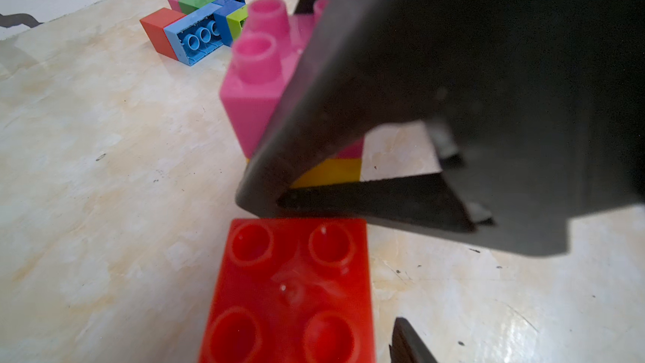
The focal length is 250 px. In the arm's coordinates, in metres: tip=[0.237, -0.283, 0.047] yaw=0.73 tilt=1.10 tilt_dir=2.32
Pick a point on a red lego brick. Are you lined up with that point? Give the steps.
Red lego brick: pixel (162, 17)
Where the gripper would land, going straight down: (328, 349)
Gap right in the picture: about -0.173 m
Gap up in the picture: about 0.279 m
Picture right, in the arm's axes = (cos(yaw), sin(yaw)) = (cos(0.73), sin(0.73)) = (0.745, 0.667)
Picture up, in the arm's axes = (-sin(yaw), cos(yaw)) = (-0.667, 0.745)
Move = gap right * picture right + gap up * picture up = -0.173 * (0.745, 0.667) + 0.279 * (-0.667, 0.745) = (-0.315, 0.092) m
Goal = tip + move = (0.237, -0.283) + (-0.315, 0.092) = (-0.078, -0.191) m
Length of the move = sqrt((-0.315)^2 + 0.092^2) = 0.328 m
Lined up (within 0.02 m)? 0.328 >= 0.02, so no
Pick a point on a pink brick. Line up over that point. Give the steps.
Pink brick: pixel (262, 64)
Where the gripper would land, going straight down: (328, 349)
Gap right in the picture: about -0.011 m
Gap up in the picture: about 0.033 m
Picture right, in the arm's axes = (cos(yaw), sin(yaw)) = (cos(0.73), sin(0.73)) = (0.745, 0.667)
Picture up, in the arm's axes = (-sin(yaw), cos(yaw)) = (-0.667, 0.745)
Move = gap right * picture right + gap up * picture up = -0.011 * (0.745, 0.667) + 0.033 * (-0.667, 0.745) = (-0.030, 0.017) m
Goal = tip + move = (0.237, -0.283) + (-0.030, 0.017) = (0.207, -0.266) m
Length of the move = sqrt((-0.030)^2 + 0.017^2) = 0.034 m
Lined up to begin with (within 0.02 m)? 0.034 >= 0.02, so no
